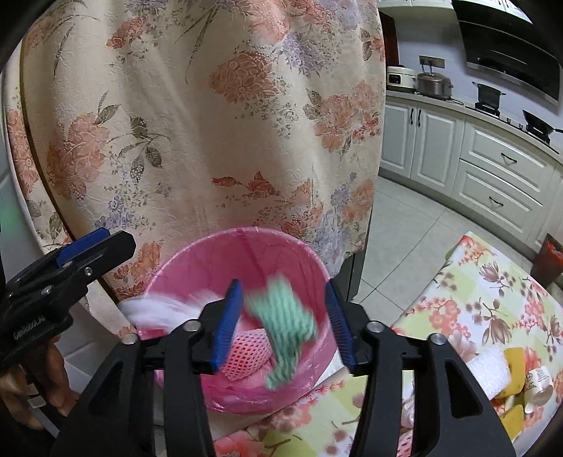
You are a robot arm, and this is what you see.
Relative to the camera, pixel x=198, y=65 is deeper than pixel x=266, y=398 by 6 cm.
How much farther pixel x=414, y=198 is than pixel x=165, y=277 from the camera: 121 cm.
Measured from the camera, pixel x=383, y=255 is 111 cm away.
